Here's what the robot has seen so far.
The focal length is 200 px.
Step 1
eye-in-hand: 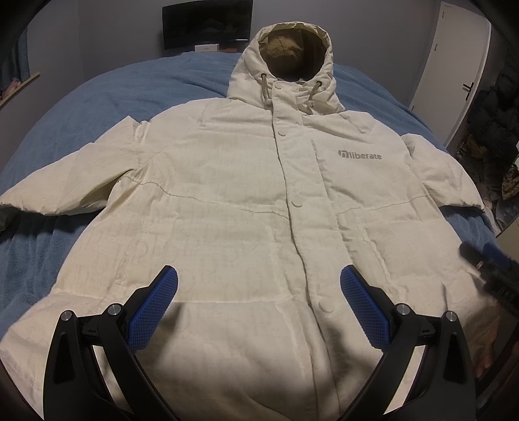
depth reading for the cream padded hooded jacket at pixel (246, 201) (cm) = 21.2
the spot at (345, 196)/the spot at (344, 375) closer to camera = spot at (344, 375)
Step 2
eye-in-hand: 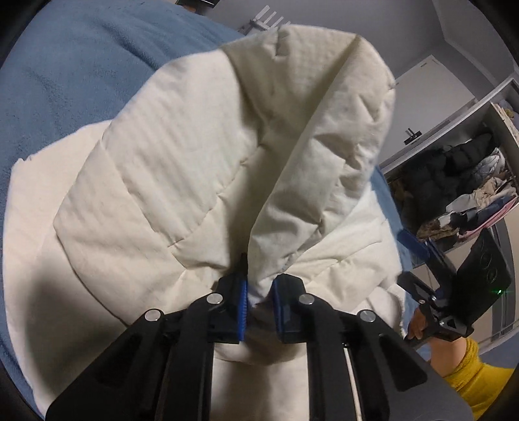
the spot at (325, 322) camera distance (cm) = 6.4
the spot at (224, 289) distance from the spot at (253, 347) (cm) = 4.3
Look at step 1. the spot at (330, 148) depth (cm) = 27.3
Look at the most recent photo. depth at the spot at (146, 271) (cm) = 8.2
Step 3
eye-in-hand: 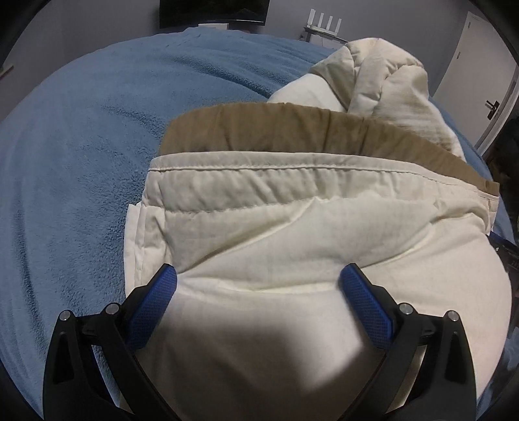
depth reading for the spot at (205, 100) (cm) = 20.5
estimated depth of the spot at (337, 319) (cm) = 9.2
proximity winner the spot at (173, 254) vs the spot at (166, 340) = spot at (166, 340)
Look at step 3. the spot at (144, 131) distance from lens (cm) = 16.8
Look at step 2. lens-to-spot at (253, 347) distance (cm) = 9.4
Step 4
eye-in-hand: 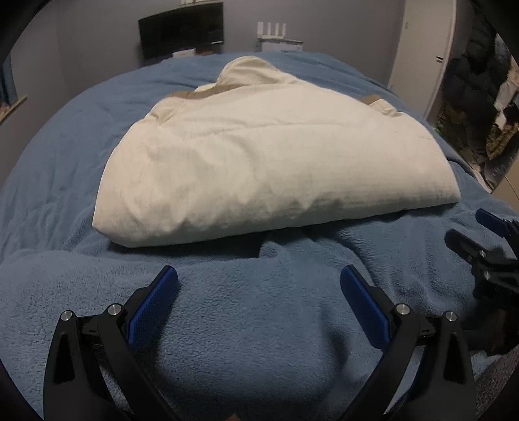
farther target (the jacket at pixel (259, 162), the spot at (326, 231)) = spot at (326, 231)
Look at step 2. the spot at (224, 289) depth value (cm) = 8.6
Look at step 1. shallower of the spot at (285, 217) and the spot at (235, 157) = spot at (285, 217)
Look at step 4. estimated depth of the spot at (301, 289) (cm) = 14.6
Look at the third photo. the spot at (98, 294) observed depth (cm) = 9.6
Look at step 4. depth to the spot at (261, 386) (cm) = 9.3
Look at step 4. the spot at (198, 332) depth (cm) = 11.0
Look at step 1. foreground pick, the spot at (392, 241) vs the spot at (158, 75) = spot at (392, 241)
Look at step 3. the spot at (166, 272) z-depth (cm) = 9.7
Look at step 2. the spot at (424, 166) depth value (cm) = 106.4
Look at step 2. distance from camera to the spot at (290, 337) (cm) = 6.8
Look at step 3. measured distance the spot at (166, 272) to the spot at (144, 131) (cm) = 15.1
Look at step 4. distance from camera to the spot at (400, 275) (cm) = 15.7
